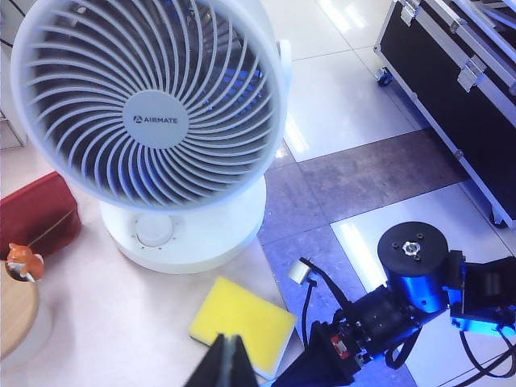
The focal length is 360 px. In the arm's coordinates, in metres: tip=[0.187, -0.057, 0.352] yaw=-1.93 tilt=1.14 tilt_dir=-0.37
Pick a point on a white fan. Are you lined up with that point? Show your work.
White fan: pixel (153, 121)
Spot straight below the gripper: below the image
Gap right in the image ≈ -0.070 m
Gap up in the image ≈ 0.171 m
Image right, in the arm's axes = (cos(yaw), sin(yaw)) = (cos(-1.93), sin(-1.93)) = (-0.352, -0.936)
Image up, in the arm's axes = (-sin(yaw), cos(yaw)) = (0.936, -0.352)
Move = gap right × image right + gap up × image up = -0.070 × (-0.352, -0.936) + 0.171 × (0.936, -0.352) = (0.185, 0.005) m
Goal = tip + move = (0.187, -0.057) + (0.185, 0.005) = (0.372, -0.052) m
Distance to move = √(0.185² + 0.005²) = 0.185 m
Lined up (within 0.02 m)? 0.185 ≥ 0.02, so no
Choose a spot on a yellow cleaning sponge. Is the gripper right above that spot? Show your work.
Yellow cleaning sponge: pixel (243, 326)
Spot straight below the gripper: below the image
Gap right in the image ≈ 0.000 m
Gap up in the image ≈ 0.092 m
Image right, in the arm's axes = (cos(yaw), sin(yaw)) = (cos(-1.93), sin(-1.93)) = (-0.352, -0.936)
Image up, in the arm's axes = (-sin(yaw), cos(yaw)) = (0.936, -0.352)
Move = gap right × image right + gap up × image up = 0.000 × (-0.352, -0.936) + 0.092 × (0.936, -0.352) = (0.086, -0.032) m
Goal = tip + move = (0.187, -0.057) + (0.086, -0.032) = (0.273, -0.089) m
Distance to move = √(0.086² + (-0.032)²) = 0.092 m
Lined up (within 0.02 m)? 0.092 ≥ 0.02, so no
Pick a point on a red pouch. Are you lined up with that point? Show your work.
Red pouch: pixel (35, 214)
Spot straight below the gripper: below the image
Gap right in the image ≈ -0.237 m
Gap up in the image ≈ 0.192 m
Image right, in the arm's axes = (cos(yaw), sin(yaw)) = (cos(-1.93), sin(-1.93)) = (-0.352, -0.936)
Image up, in the arm's axes = (-sin(yaw), cos(yaw)) = (0.936, -0.352)
Move = gap right × image right + gap up × image up = -0.237 × (-0.352, -0.936) + 0.192 × (0.936, -0.352) = (0.263, 0.154) m
Goal = tip + move = (0.187, -0.057) + (0.263, 0.154) = (0.450, 0.097) m
Distance to move = √(0.263² + 0.154²) = 0.305 m
Lined up (within 0.02 m)? 0.305 ≥ 0.02, so no
